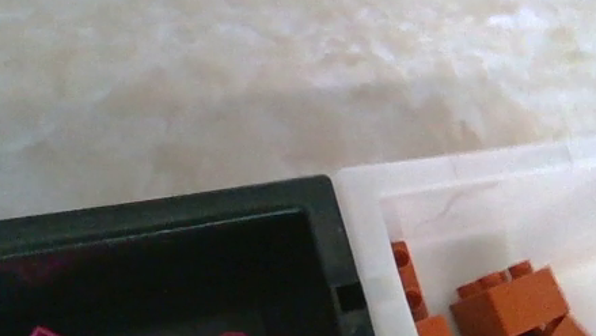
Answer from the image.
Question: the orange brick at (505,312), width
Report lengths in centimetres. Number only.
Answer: 2.0

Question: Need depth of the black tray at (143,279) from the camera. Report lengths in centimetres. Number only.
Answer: 16.3

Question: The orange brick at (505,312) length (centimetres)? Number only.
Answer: 4.2

